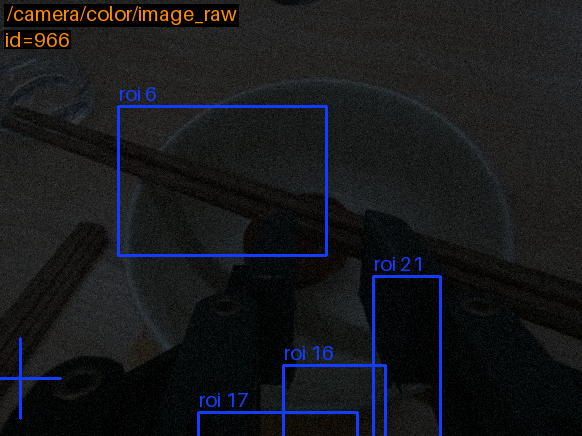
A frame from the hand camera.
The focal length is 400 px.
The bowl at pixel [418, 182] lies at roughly 6.2 in from the camera.
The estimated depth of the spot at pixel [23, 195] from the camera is 8.9 in.
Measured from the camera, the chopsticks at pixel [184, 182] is 4.9 in away.
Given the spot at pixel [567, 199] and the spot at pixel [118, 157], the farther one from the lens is the spot at pixel [567, 199].
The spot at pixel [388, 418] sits 5.9 in from the camera.
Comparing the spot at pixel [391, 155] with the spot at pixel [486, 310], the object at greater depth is the spot at pixel [391, 155].
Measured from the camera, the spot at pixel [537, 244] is 7.4 in away.
